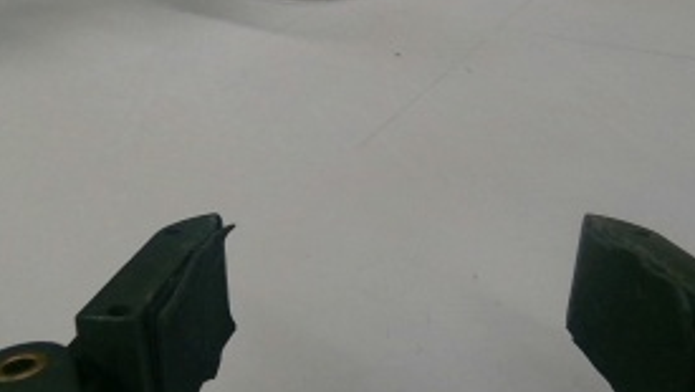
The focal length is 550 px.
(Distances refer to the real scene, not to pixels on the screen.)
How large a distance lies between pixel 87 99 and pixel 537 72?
23.4cm

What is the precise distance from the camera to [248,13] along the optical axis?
0.37m

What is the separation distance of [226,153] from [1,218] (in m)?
0.10

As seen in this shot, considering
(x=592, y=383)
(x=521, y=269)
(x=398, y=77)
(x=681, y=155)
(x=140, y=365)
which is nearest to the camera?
(x=140, y=365)

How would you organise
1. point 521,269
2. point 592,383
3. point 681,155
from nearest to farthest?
point 592,383, point 521,269, point 681,155

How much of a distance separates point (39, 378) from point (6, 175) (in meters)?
0.23

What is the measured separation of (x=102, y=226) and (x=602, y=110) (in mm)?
212

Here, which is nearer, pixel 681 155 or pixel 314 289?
pixel 314 289

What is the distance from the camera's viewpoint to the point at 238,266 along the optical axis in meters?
0.19

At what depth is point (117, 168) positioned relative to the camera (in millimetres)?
247

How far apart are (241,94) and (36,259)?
0.13 m

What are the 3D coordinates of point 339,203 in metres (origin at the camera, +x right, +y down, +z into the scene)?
(-0.003, 0.003, 0.209)

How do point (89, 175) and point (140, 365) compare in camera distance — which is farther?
point (89, 175)

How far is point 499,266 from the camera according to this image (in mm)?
175

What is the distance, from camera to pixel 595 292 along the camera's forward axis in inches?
3.63

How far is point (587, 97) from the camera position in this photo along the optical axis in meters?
0.25

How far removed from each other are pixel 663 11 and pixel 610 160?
146 mm

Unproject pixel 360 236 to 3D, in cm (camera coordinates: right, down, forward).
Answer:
(0.5, 1.4, 19.4)

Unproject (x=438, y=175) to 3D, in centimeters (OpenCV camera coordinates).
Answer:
(3.5, -0.8, 21.5)

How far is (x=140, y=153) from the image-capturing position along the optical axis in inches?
9.97

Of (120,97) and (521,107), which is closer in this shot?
(521,107)

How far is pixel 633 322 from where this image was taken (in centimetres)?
8.2

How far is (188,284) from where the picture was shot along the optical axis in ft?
0.26
